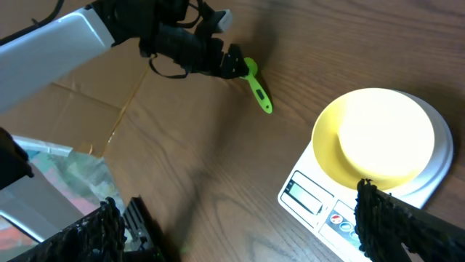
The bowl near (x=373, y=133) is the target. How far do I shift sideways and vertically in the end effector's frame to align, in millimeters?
right: 176mm, down: 53mm
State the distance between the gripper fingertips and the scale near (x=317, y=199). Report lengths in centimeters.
27.4cm
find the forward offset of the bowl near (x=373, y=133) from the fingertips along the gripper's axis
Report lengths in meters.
0.190m
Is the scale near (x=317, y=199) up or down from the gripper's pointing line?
down
